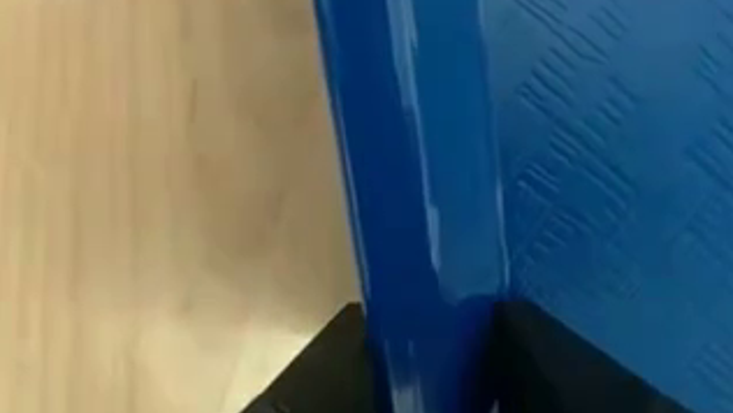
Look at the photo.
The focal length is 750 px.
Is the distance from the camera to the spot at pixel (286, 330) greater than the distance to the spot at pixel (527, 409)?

yes

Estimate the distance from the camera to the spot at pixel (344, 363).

3.3 in

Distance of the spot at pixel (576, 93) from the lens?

4.0 in

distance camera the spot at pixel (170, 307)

4.6 in

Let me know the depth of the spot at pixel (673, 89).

4.0 in

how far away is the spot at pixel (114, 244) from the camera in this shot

4.4 in

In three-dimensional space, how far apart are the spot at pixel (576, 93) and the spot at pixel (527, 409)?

1.7 in

